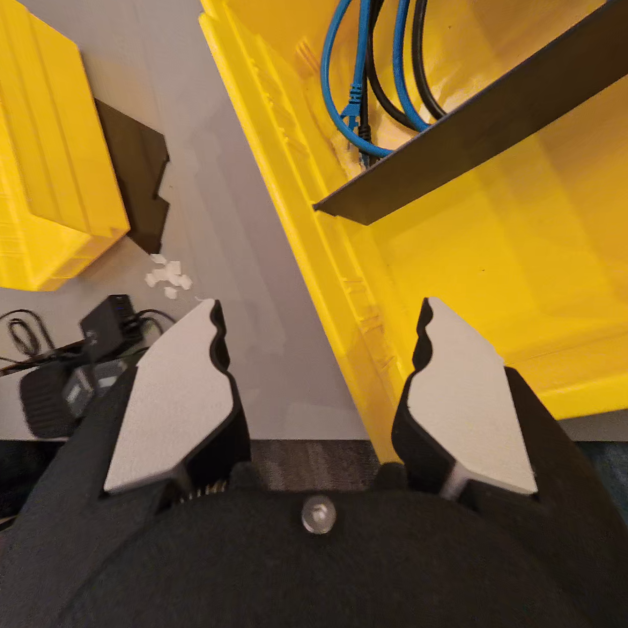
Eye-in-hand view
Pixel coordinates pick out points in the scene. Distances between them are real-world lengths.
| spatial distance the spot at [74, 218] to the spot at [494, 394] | 42 centimeters. |
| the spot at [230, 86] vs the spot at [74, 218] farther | The spot at [74, 218]. |
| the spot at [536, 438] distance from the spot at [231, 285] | 28 centimeters. |
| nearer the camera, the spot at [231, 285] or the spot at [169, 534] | The spot at [169, 534]. |
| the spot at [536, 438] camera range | 6 centimeters. |
